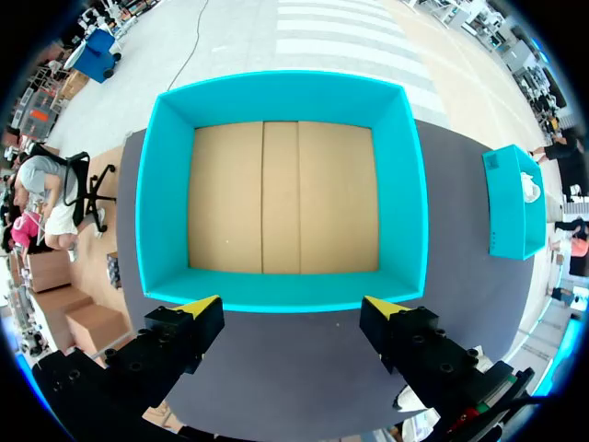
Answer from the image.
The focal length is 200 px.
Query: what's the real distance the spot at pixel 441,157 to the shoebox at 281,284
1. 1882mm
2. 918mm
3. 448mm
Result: 3.
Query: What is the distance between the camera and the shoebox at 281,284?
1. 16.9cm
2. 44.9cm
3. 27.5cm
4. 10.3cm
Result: 3.
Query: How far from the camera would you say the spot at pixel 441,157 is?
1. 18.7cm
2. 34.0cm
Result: 2.
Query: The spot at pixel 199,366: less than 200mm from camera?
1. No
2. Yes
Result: 1.
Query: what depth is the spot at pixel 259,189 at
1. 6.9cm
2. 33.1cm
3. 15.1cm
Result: 2.
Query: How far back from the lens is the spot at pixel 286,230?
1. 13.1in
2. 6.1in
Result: 1.
